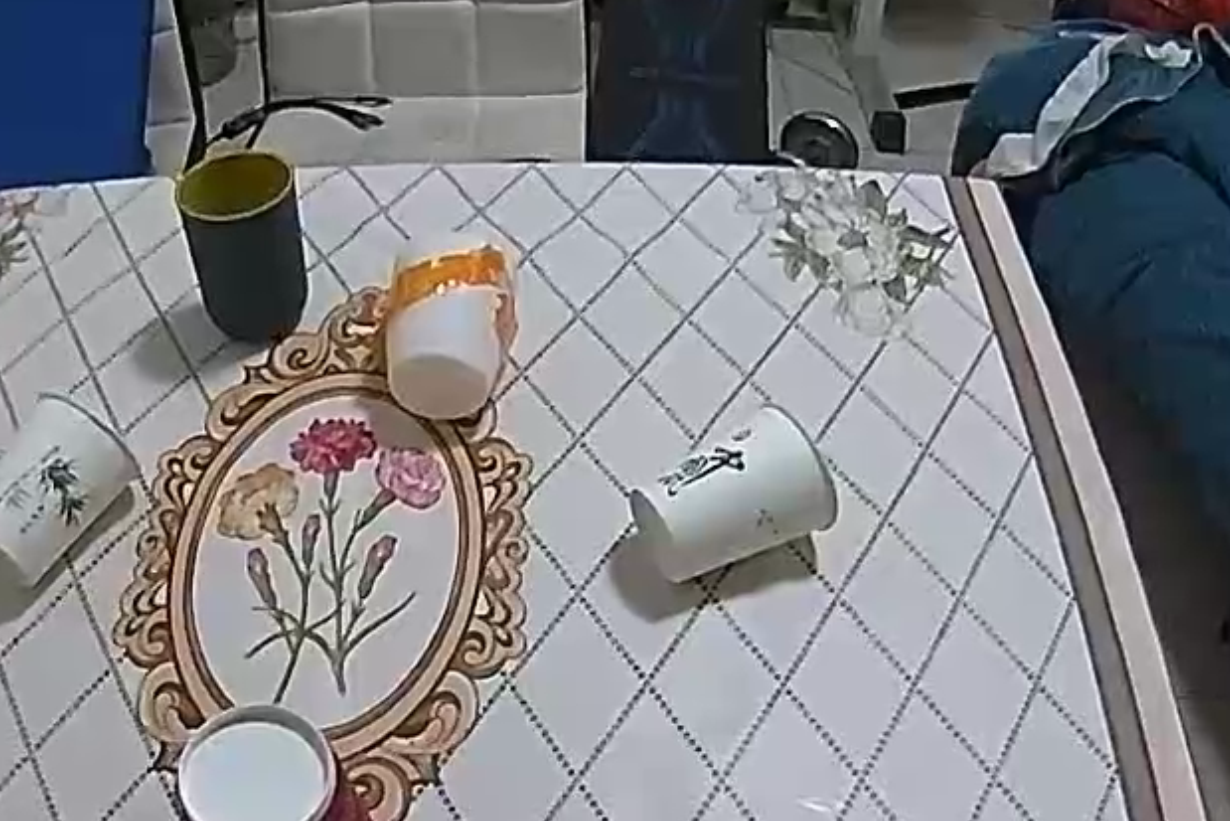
If motion from the dark green cup seen at (245, 245)'s position to the orange-and-white cup seen at (446, 328)'s position continued one more equal step, would it end up to the right or left of the orange-and-white cup seen at (446, 328)? Answer in JSON.
Answer:
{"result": "right"}
For someone facing the lens head-on, which arm, right or left, could reach the dark green cup seen at (245, 245) without crossing their body? Answer in JSON.
Answer:
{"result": "right"}
